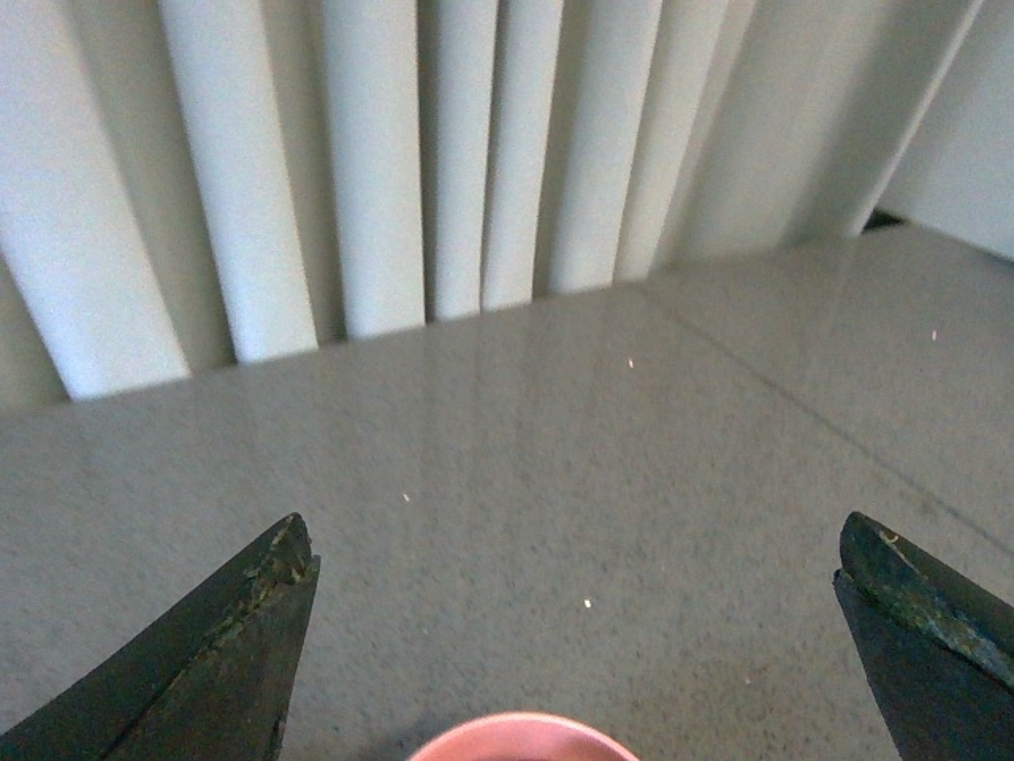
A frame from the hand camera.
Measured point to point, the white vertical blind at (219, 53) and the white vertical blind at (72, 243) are 16.1 centimetres apart.
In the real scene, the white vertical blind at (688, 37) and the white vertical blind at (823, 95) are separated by 26.7 centimetres, point to point.
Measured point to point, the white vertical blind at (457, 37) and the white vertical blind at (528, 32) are 5.6 centimetres apart.
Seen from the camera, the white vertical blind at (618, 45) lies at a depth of 51.2 centimetres.
